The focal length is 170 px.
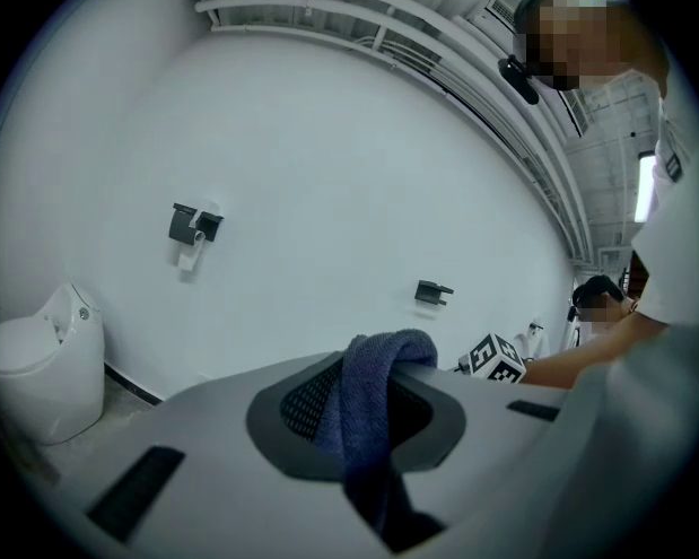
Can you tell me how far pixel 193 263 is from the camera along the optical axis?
0.521 metres

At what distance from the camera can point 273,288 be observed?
650 mm

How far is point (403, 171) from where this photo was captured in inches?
30.08

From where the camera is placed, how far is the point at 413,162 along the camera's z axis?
2.551ft

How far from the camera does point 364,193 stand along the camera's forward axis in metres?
0.718

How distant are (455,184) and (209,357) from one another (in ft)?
5.236

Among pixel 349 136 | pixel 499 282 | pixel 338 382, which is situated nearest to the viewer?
pixel 338 382

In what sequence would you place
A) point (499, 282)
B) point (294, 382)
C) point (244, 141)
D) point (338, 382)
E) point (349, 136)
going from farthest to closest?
1. point (499, 282)
2. point (349, 136)
3. point (244, 141)
4. point (338, 382)
5. point (294, 382)

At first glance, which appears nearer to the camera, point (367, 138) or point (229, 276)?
point (229, 276)

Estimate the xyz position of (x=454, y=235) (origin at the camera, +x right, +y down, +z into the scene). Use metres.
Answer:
(0.612, -0.253, 0.879)

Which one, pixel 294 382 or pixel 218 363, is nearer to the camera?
pixel 294 382

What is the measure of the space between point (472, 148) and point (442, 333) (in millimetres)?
1363

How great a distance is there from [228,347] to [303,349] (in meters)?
0.322

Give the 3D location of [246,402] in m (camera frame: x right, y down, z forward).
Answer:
(-0.036, 0.044, 0.048)

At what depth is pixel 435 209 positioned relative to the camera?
831 mm

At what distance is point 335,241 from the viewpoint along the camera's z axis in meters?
0.702

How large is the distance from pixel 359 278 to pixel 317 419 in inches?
26.60

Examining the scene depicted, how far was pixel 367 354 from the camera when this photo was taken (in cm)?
8.3

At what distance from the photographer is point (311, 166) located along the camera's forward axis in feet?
2.115

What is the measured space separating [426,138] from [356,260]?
0.889 m

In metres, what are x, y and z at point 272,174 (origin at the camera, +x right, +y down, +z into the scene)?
(-0.323, -0.437, 0.606)

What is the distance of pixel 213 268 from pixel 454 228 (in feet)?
4.005

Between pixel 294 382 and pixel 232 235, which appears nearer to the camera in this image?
pixel 294 382
